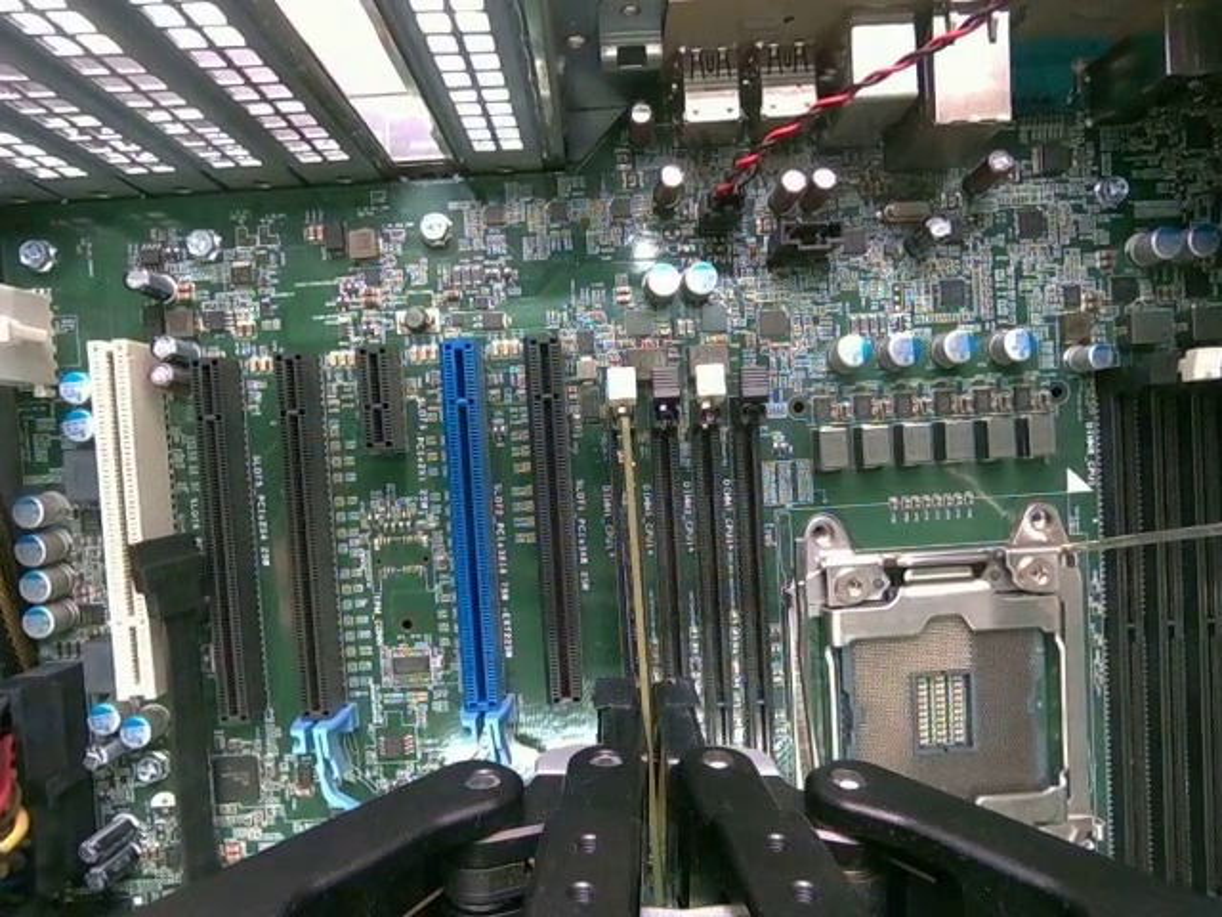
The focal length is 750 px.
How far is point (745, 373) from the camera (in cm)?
17.4
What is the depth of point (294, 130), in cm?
15.9
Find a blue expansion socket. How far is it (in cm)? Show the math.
Pixel: (464, 419)
Endpoints: (462, 338), (487, 725)
Size in pixels = √((487 - 462)² + (725 - 338)²) = 388 px
Real size ≈ 9.4 cm
Distance = focal length × real size / size in pixels = 750 × 9.4 / 388 = 18.2 cm
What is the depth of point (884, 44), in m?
0.16
